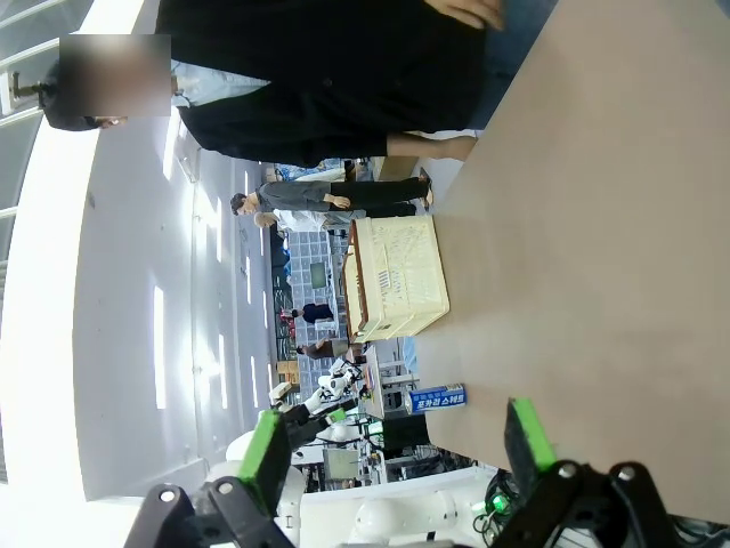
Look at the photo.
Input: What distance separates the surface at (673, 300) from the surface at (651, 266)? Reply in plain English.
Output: Estimated: 4.5 centimeters.
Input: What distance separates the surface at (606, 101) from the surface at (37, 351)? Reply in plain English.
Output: Estimated: 338.6 centimeters.
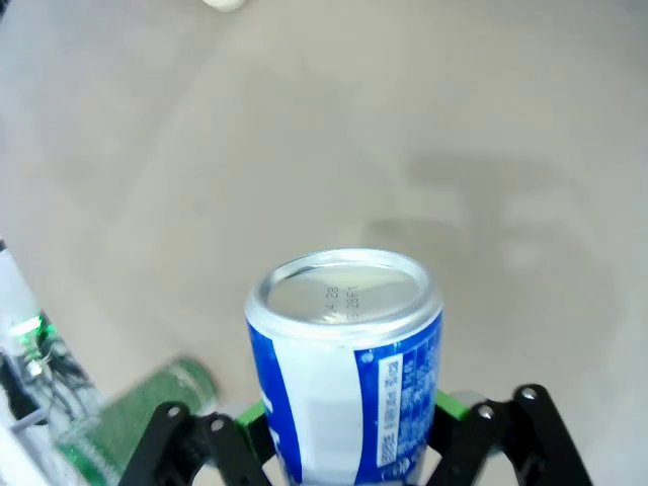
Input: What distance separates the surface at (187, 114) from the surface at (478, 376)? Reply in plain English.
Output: Estimated: 25.0 centimeters.
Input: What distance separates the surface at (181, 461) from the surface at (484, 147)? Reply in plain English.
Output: Estimated: 18.9 centimeters.
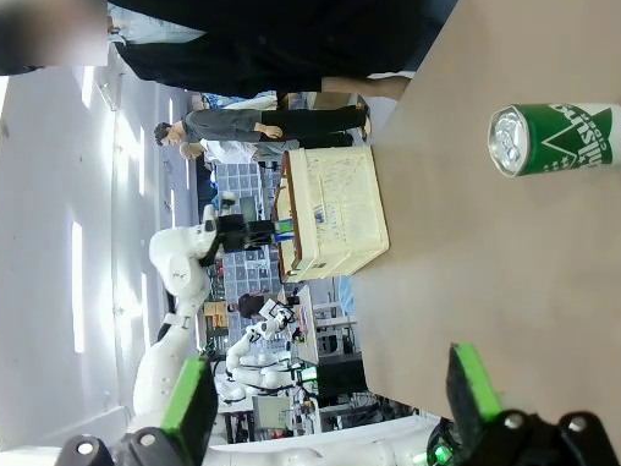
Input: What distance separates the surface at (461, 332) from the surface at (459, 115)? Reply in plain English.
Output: Estimated: 36.3 centimeters.
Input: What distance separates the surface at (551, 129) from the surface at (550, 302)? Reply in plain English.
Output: Estimated: 26.6 centimeters.
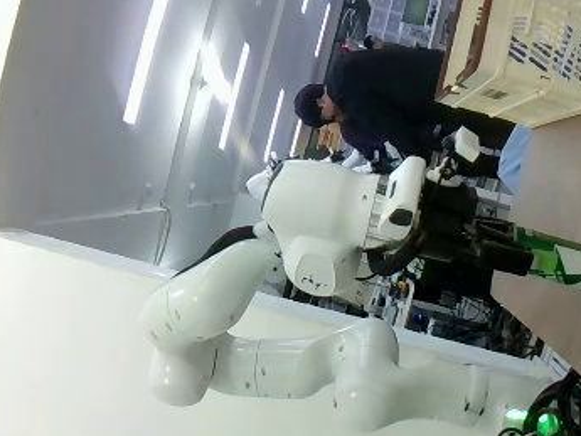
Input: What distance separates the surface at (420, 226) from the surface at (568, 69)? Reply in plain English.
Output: Estimated: 39.1 centimeters.
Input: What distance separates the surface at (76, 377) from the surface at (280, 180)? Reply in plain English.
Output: Estimated: 163.4 centimeters.
